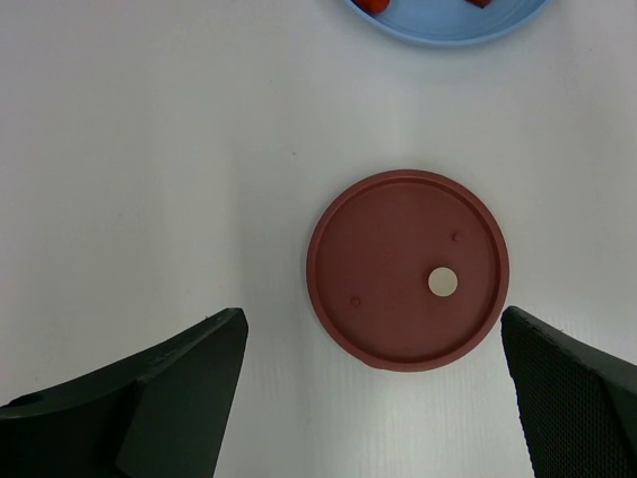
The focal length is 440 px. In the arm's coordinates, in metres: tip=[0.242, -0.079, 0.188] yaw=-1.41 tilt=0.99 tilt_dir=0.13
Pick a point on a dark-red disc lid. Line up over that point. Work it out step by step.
Dark-red disc lid: pixel (408, 261)
Where the gripper would land: (365, 316)
Error right in the image ~ 0.032 m
Error up in the image ~ 0.039 m
Image right, in the arm's axes = (cos(yaw), sin(yaw)) = (cos(-1.41), sin(-1.41)) = (0.160, -0.987)
Image up, in the arm's axes = (-sin(yaw), cos(yaw)) = (0.987, 0.160)
Move = error right * image right + error up * image up = 0.032 * (0.160, -0.987) + 0.039 * (0.987, 0.160) = (0.044, -0.025) m
Target = tip + move = (0.242, -0.079) + (0.044, -0.025) = (0.286, -0.104) m
Length of the move = sqrt(0.044**2 + (-0.025)**2) = 0.051 m
Lined up to begin with (within 0.02 m)? 0.051 >= 0.02, so no
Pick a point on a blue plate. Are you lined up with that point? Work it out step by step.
Blue plate: pixel (422, 17)
Where the gripper would land: (365, 316)
Error right in the image ~ 0.046 m
Error up in the image ~ 0.228 m
Image right, in the arm's axes = (cos(yaw), sin(yaw)) = (cos(-1.41), sin(-1.41)) = (0.160, -0.987)
Image up, in the arm's axes = (-sin(yaw), cos(yaw)) = (0.987, 0.160)
Move = error right * image right + error up * image up = 0.046 * (0.160, -0.987) + 0.228 * (0.987, 0.160) = (0.232, -0.009) m
Target = tip + move = (0.242, -0.079) + (0.232, -0.009) = (0.474, -0.088) m
Length of the move = sqrt(0.232**2 + (-0.009)**2) = 0.232 m
Lined up (within 0.02 m)? 0.232 >= 0.02, so no
